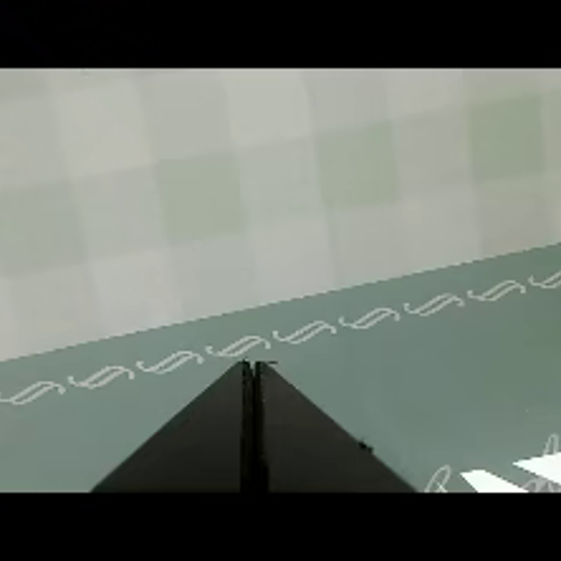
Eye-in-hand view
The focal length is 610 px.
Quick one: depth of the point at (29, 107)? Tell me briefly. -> About 27.5 centimeters.
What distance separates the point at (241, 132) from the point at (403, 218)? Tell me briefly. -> Around 9.2 centimeters, point to point.
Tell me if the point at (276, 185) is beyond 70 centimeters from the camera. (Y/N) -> N.
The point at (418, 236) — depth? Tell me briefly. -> Its depth is about 31.4 centimeters.
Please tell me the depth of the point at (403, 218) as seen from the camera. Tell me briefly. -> Depth: 31.2 centimeters.
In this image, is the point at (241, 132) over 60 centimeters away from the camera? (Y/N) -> N.
